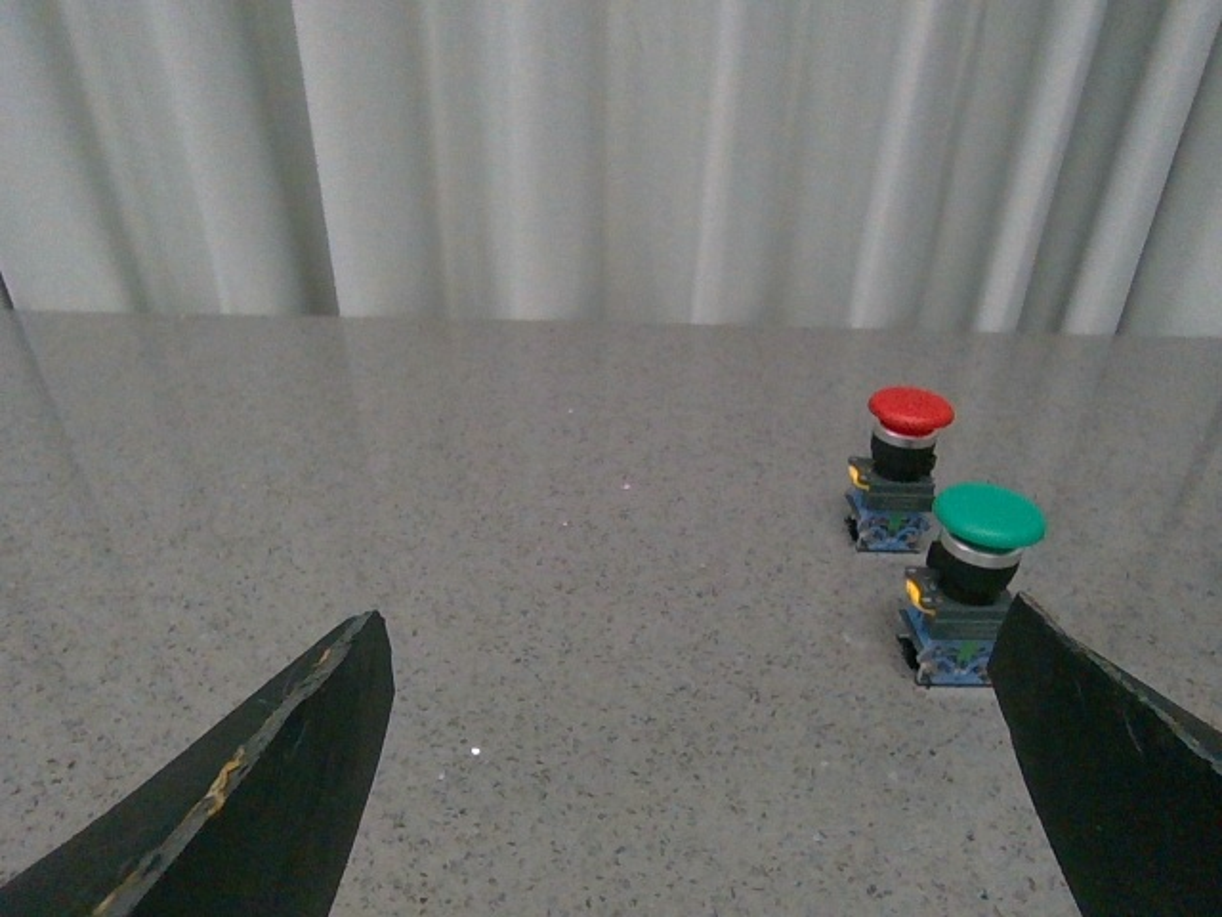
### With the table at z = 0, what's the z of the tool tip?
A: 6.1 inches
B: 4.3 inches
A

